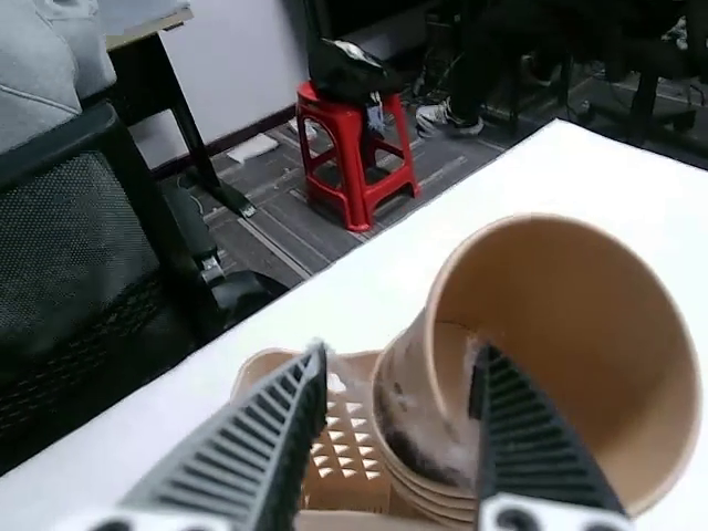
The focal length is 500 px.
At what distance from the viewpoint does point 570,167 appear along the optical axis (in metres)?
0.499

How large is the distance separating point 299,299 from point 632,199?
0.315 m

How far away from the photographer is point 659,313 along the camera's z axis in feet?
0.463

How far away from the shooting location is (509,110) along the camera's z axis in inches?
64.87

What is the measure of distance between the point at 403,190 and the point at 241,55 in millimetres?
736

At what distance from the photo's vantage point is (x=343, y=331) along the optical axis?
406mm

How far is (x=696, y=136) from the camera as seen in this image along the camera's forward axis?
136.9 centimetres

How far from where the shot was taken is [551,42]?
1202 millimetres

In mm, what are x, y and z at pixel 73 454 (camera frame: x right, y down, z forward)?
(-198, 143, 370)

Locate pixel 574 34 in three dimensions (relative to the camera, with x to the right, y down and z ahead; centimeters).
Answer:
(52.8, -51.3, 115.2)

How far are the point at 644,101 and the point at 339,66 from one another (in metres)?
0.784

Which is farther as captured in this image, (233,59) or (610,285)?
(233,59)

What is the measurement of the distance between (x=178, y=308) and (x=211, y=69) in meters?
1.295

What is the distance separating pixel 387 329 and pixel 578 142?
29.8cm

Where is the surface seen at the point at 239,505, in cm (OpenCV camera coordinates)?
(-1.6, 3.9, 7.9)

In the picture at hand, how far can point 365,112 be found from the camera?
126.4 centimetres

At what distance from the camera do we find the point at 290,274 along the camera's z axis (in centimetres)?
145.4

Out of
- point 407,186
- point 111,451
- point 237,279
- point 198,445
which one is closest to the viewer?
point 198,445

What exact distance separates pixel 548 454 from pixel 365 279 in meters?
0.352

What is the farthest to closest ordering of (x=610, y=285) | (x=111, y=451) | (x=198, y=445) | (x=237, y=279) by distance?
(x=237, y=279) > (x=111, y=451) > (x=610, y=285) > (x=198, y=445)

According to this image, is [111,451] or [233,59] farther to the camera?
[233,59]

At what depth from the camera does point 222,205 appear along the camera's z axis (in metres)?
1.698

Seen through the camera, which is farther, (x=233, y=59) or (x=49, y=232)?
(x=233, y=59)
